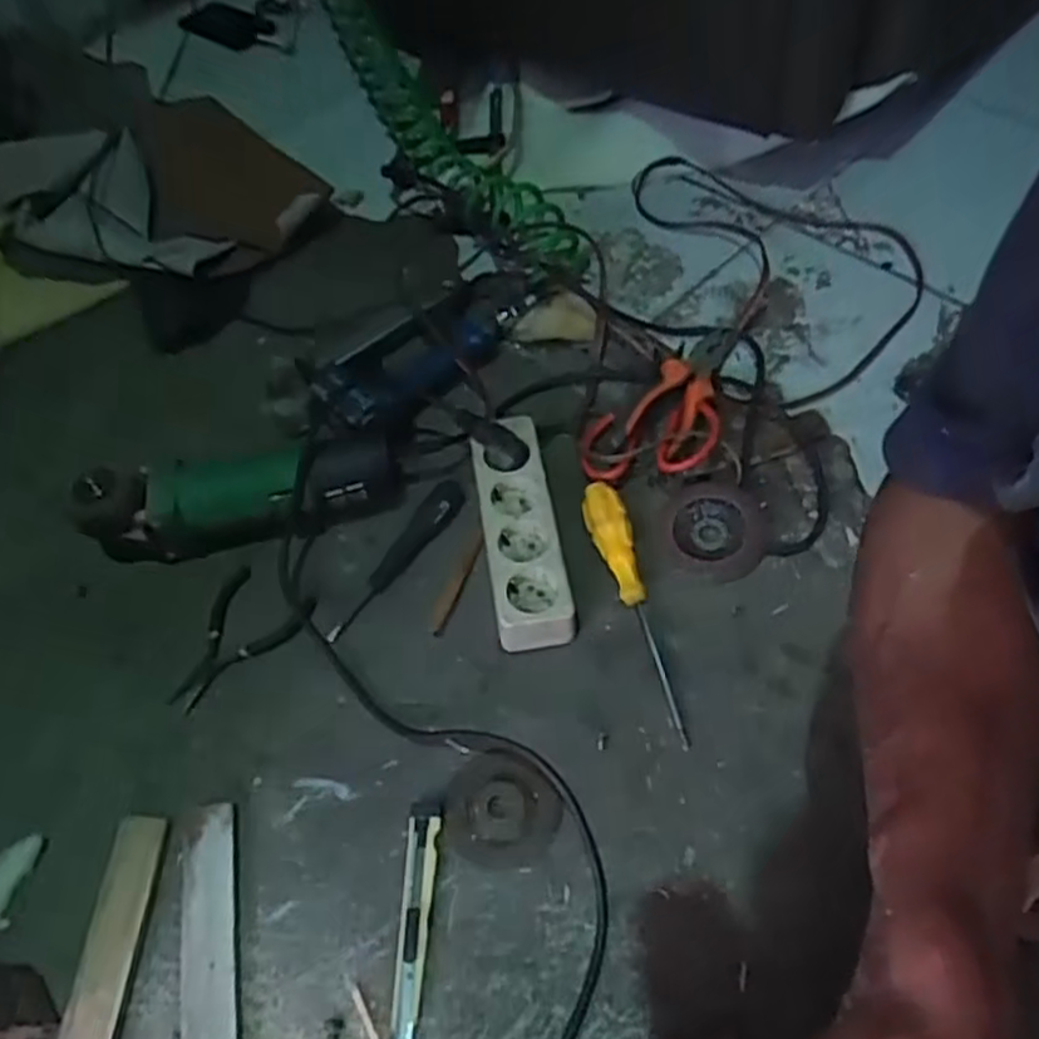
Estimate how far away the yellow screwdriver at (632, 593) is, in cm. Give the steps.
Edge pixels: (595, 482), (684, 749)
Real span parallel to the image plane ≈ 21.1 cm
Span in the image = √((684 − 595)² + (749 − 482)²) = 281 px
Focal length ≈ 870 px
Depth = focal length × real span / span in the image = 870 × 21.1 / 281 = 65.3 cm
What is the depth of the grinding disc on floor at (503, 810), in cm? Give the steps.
Edge pixels: (443, 810), (563, 810)
Real span parallel to the image plane ≈ 7.9 cm
Span in the image = 563 − 443 = 120 px
Depth = focal length × real span / span in the image = 870 × 7.9 / 120 = 57.3 cm
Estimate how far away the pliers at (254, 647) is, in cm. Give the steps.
Edge pixels: (242, 566), (172, 704)
Real span parallel to the image plane ≈ 11.8 cm
Span in the image = √((242 − 172)² + (704 − 566)²) = 155 px
Depth = focal length × real span / span in the image = 870 × 11.8 / 155 = 66.2 cm
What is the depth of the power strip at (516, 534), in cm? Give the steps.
Edge pixels: (504, 418), (540, 649)
Real span parallel to the image plane ≈ 18.5 cm
Span in the image = √((540 − 504)² + (649 − 418)²) = 234 px
Depth = focal length × real span / span in the image = 870 × 18.5 / 234 = 68.8 cm
